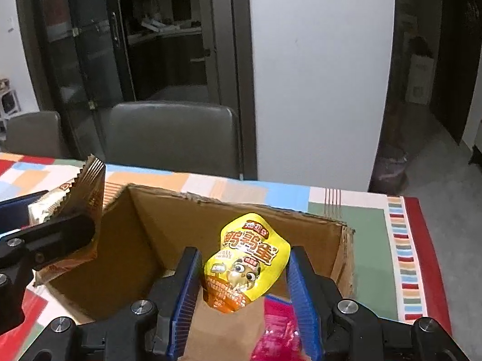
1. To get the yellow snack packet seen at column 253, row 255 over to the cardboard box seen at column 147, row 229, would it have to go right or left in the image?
Left.
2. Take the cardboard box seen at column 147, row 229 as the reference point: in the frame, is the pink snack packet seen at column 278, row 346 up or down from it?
Down.
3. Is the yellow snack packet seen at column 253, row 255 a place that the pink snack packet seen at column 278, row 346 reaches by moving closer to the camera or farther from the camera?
Closer.
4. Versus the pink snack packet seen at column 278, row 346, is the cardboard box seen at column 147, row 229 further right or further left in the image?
Left.
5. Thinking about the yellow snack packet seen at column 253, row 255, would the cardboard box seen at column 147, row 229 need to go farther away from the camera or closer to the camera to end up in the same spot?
Closer.
